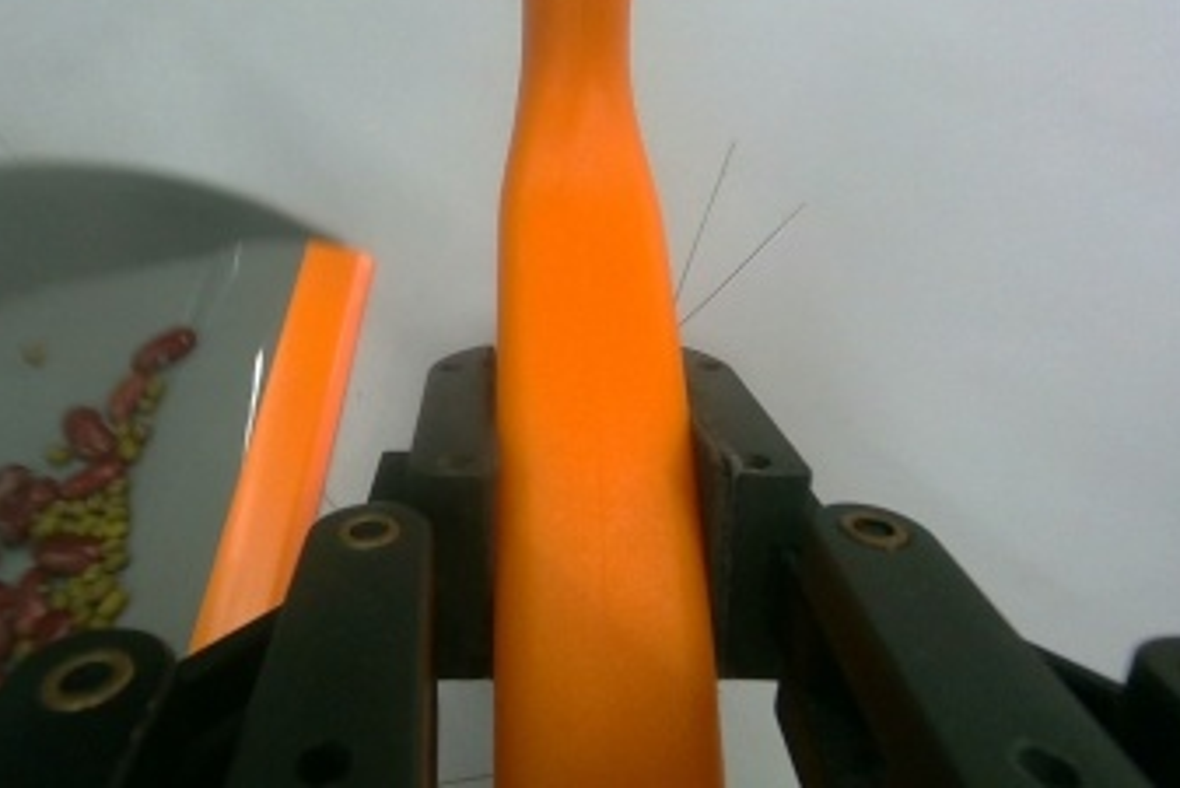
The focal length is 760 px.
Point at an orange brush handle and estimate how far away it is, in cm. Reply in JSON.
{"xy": [607, 716], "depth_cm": 7.2}
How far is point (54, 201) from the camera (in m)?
0.199
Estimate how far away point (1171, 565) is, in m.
0.147
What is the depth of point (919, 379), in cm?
16.8
